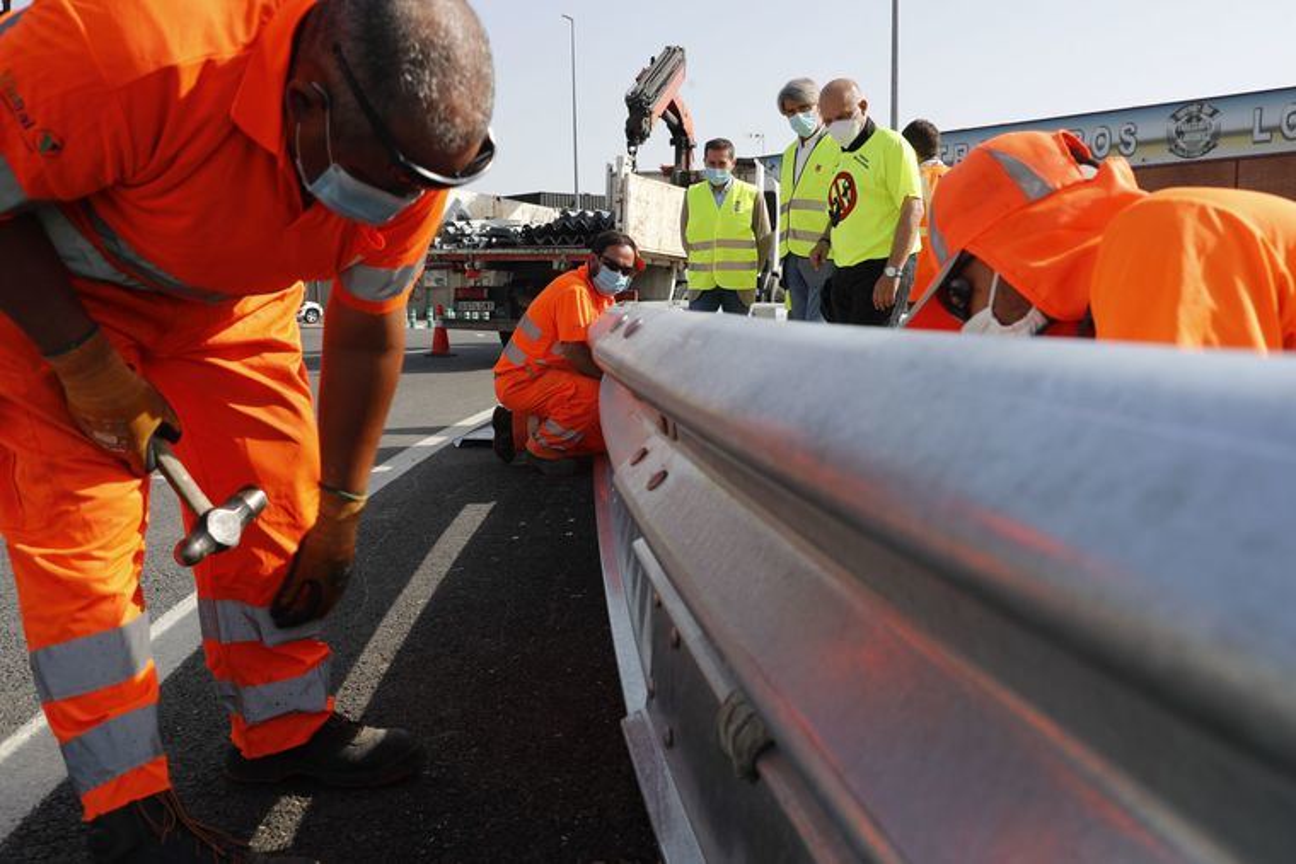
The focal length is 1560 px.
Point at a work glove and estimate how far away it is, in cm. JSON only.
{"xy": [113, 403], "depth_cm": 165.3}
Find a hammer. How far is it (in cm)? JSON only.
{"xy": [208, 517], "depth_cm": 167.4}
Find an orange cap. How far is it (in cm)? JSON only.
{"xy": [1029, 217], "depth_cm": 172.1}
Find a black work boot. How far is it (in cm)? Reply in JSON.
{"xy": [336, 757], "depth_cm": 191.0}
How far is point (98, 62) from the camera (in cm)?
155.0
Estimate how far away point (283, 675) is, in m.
1.939
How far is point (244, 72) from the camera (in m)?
1.623
